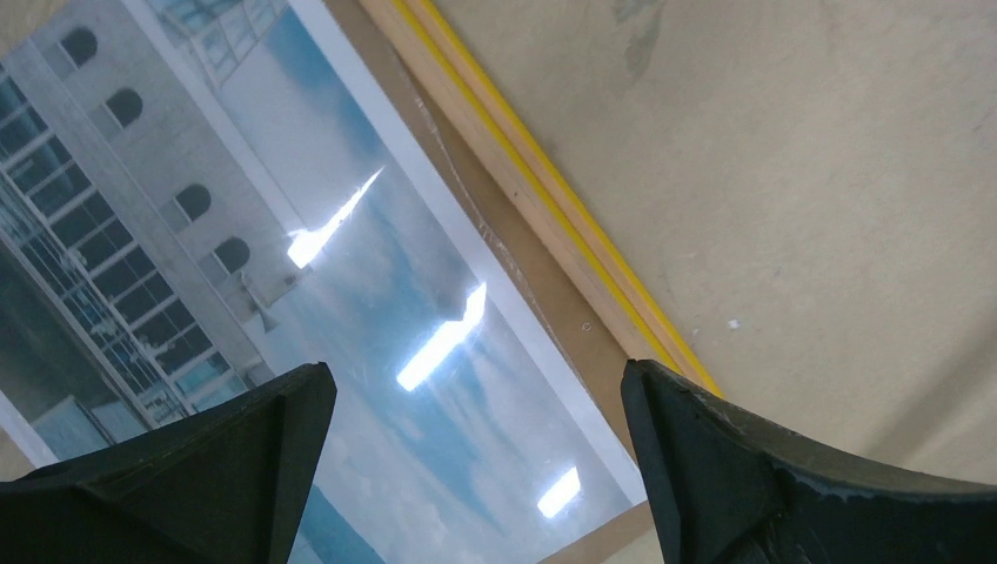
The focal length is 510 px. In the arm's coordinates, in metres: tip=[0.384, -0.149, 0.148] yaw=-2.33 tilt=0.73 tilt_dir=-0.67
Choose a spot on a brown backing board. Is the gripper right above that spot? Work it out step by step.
Brown backing board: at (564, 315)
Going straight down, the gripper lands at: (509, 309)
Gap right in the picture ≈ 0.030 m
Gap up in the picture ≈ -0.002 m
Picture right, in the arm's axes = (cos(yaw), sin(yaw)) = (cos(-2.33), sin(-2.33)) = (-0.688, -0.725)
Picture up, in the arm's axes = (-sin(yaw), cos(yaw)) = (0.725, -0.688)
Move = gap right × picture right + gap up × picture up = 0.030 × (-0.688, -0.725) + (-0.002) × (0.725, -0.688) = (-0.022, -0.020) m
Target = tip + move = (0.384, -0.149) + (-0.022, -0.020) = (0.362, -0.169) m
Length of the move = √((-0.022)² + (-0.020)²) = 0.030 m
Lined up (within 0.02 m)? 0.030 ≥ 0.02, so no
